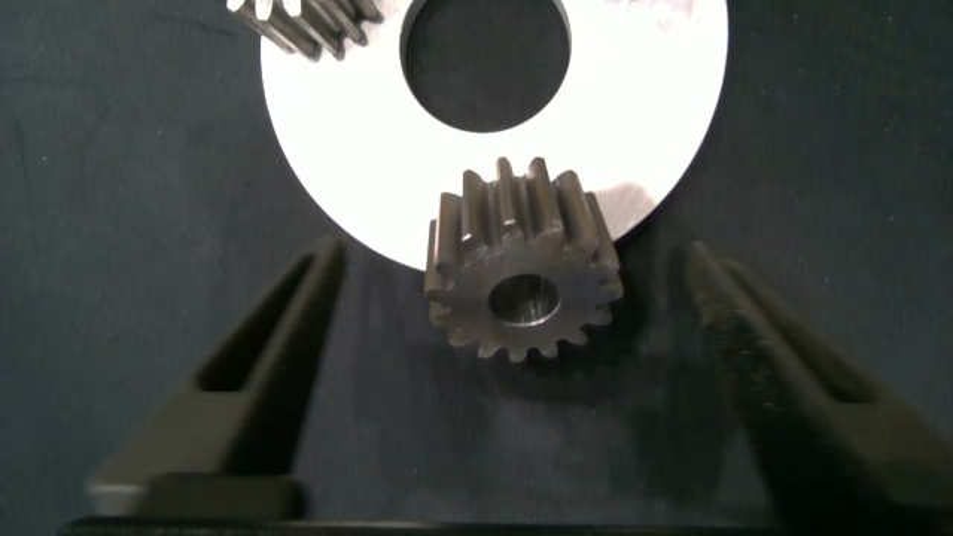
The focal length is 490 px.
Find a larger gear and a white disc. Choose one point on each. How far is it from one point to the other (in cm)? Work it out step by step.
Larger gear: pixel (530, 300), depth ≈ 11.5 cm
White disc: pixel (375, 155), depth ≈ 14.6 cm
Offset in the image plane ≈ 6.0 cm
Depth offset = 14.6 - 11.5 = 3.1 cm
Distance = sqrt(offset in the image plane^2 + depth offset^2) = sqrt(6.0^2 + 3.1^2) = 6.8 cm
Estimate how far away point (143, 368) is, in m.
0.166
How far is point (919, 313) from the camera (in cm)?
14.6
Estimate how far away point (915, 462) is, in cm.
6.9
